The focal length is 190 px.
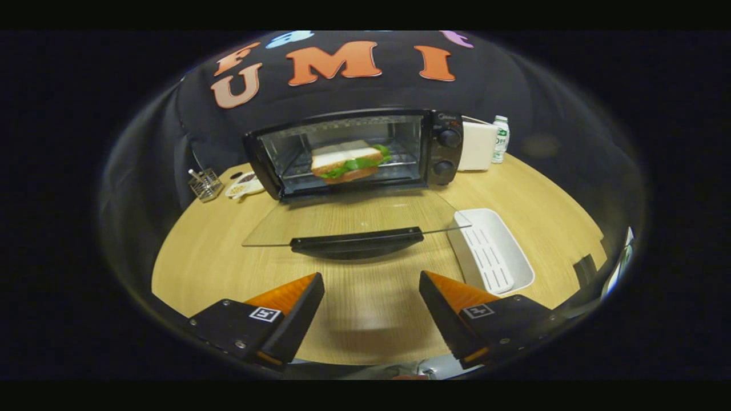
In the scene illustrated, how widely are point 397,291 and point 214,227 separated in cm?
42.6

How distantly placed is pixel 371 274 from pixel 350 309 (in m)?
0.059

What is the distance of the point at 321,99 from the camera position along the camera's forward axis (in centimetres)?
61.9

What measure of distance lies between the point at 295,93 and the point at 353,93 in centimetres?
24.7

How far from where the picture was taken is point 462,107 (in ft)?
2.116

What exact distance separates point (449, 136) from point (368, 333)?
1.085 feet

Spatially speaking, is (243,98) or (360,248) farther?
(243,98)

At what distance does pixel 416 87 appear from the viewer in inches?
23.13

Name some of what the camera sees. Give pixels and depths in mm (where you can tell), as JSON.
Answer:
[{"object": "lettuce-and-white-bread sandwich", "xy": [351, 162]}, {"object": "white slotted tray", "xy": [493, 251]}, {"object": "wooden table", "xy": [365, 319], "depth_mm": 180}]

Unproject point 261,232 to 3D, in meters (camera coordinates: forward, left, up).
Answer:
(0.299, 0.197, -0.041)

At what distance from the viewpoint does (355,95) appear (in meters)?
0.619

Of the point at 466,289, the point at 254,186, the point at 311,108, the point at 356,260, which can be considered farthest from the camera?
the point at 311,108

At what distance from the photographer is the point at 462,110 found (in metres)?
0.657

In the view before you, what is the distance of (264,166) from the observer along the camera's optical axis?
28.1 cm

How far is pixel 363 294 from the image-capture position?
0.206m

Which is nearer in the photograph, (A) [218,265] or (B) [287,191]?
(A) [218,265]

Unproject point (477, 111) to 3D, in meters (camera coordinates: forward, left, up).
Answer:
(0.648, -0.506, 0.552)

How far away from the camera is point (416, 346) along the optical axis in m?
0.147
